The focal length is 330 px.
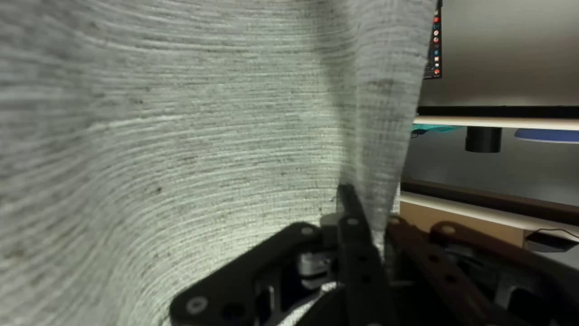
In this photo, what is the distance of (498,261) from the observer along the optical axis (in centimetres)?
10.4

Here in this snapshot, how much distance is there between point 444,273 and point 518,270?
27 mm

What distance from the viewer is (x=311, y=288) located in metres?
0.123

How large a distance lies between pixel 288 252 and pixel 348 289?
1.12 inches

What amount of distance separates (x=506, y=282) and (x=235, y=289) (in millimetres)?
83

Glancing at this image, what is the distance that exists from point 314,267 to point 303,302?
13 millimetres

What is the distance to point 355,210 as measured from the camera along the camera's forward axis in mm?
137

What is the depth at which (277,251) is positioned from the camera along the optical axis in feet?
0.353

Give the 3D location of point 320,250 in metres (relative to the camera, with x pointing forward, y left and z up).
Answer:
(0.121, -0.011, -0.031)

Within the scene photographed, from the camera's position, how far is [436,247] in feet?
0.337

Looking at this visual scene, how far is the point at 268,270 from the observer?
0.100 metres

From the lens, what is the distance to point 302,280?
0.124 metres

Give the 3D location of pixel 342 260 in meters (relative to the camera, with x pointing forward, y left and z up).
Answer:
(0.097, -0.015, -0.028)

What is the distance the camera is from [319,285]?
4.92 inches
